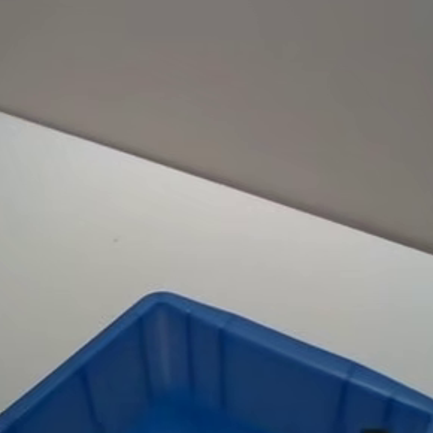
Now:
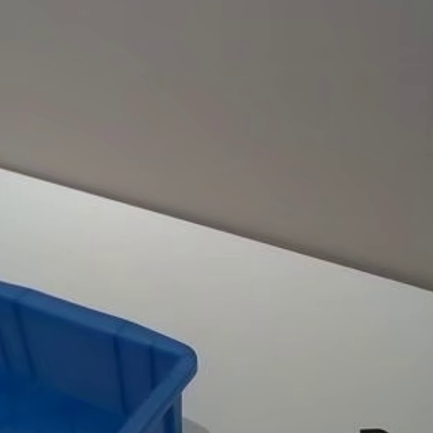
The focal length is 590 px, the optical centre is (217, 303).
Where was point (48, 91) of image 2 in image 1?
[212, 82]
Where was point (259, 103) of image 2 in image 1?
out of view
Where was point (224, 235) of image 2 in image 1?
[404, 248]
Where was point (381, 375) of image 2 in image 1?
out of view
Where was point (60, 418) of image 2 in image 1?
out of view
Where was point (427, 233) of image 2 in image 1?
out of view
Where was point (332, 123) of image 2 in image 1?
out of view
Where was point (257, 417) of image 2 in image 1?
out of view
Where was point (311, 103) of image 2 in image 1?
out of view
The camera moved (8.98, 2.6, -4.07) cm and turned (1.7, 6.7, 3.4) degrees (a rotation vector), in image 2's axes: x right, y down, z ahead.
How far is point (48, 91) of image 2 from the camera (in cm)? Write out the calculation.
In image 1: (212, 82)
Lens distortion: small
With the camera's turn undone = (212, 82) rotated by (-1.7, -6.7, -3.4) degrees = (130, 103)
Disparity in x = 130 − 48 = 82 px
Pixels from centre = 130 − 217 = -87 px
Depth = (focal length × move right − pixels from centre × move ahead) ÷ disparity = (590 × 8.98 − (-87) × (-4.07)) ÷ 82 = (5298.2 − 354.09) ÷ 82 = 4944.11 ÷ 82 = 60.3 cm
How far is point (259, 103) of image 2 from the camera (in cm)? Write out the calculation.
In image 1: out of view, so can't triangulate
Depth by eye ≈ 48.5 cm
